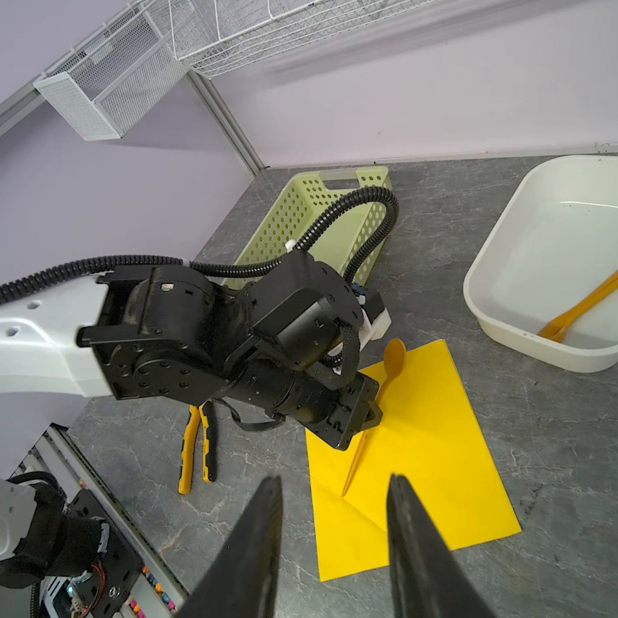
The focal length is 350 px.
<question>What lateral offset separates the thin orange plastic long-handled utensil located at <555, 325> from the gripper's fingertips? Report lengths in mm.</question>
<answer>Right 253 mm.</answer>
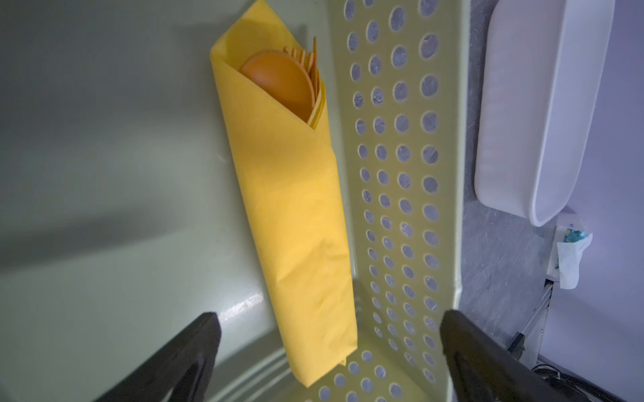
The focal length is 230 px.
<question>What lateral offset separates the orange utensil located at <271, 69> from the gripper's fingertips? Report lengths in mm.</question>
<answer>Left 24 mm.</answer>
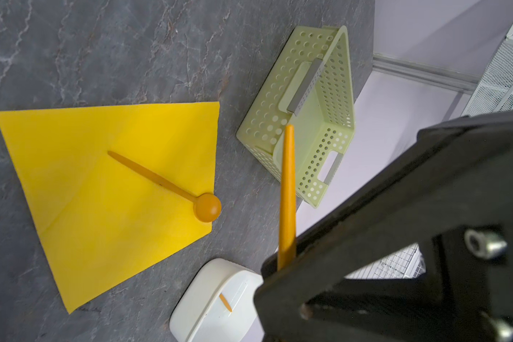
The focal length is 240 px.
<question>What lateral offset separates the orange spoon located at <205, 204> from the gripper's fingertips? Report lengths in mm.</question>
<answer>Left 110 mm.</answer>
